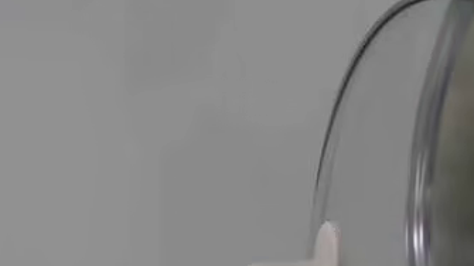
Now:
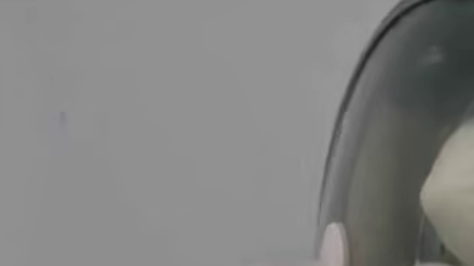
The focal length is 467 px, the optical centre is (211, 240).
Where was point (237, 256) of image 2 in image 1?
[322, 113]
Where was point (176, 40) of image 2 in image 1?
out of view
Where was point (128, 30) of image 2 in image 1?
out of view
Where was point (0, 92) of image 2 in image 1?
out of view
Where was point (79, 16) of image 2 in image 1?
out of view
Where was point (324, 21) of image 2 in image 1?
out of view
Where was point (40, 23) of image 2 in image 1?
out of view
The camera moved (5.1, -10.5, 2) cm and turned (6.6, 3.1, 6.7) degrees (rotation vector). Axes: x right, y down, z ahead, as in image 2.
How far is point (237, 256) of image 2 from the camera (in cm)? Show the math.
Match in image 1: (322, 113)
Lens distortion: small
Without the rotation = (322, 113) rotated by (-6.6, -3.1, -6.7) degrees = (281, 160)
Parallax in y = 160 - 256 = -96 px
Pixels from centre = 160 - 240 = -80 px
Depth = (focal length * move down - pixels from centre * move ahead) / parallax = (467 * (-10.5) - (-80) * 2) / (-96) = (-4903.5 - (-160)) / (-96) = -4743.5 / (-96) = 49.4 cm
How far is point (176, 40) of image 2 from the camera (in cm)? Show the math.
Match in image 1: out of view, so can't triangulate
Depth by eye ~ 46.8 cm
